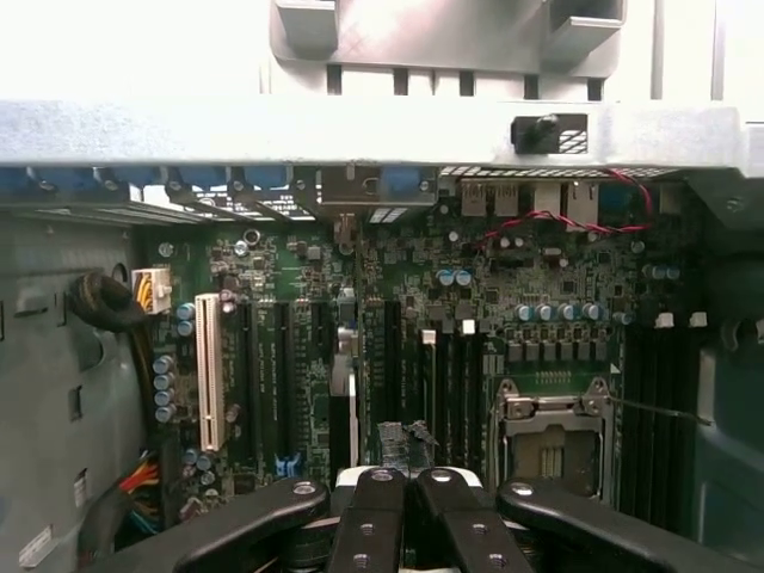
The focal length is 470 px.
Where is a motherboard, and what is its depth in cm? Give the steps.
Location: (470, 316)
Opposite edges: (155, 357), (624, 337)
Size in pixels = sqrt((624 - 155)^2 + (357 - 337)^2) = 469 px
Actual size: about 27.3 cm
Distance from the camera = focal length * actual size / size in pixels = 470 * 27.3 / 469 = 27.4 cm
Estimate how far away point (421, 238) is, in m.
0.27
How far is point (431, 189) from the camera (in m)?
0.16
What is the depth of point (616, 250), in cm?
27.4
